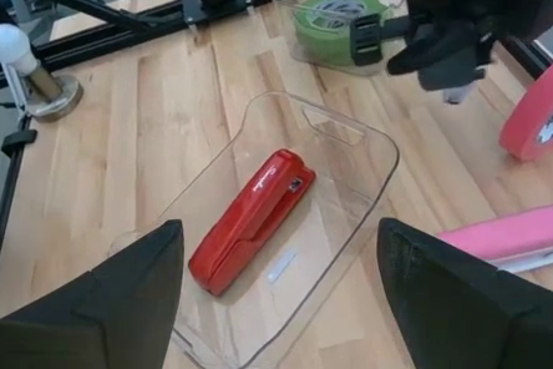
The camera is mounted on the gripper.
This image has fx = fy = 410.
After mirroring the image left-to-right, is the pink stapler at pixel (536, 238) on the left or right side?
left
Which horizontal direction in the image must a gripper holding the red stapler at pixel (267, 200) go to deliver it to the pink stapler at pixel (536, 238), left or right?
right
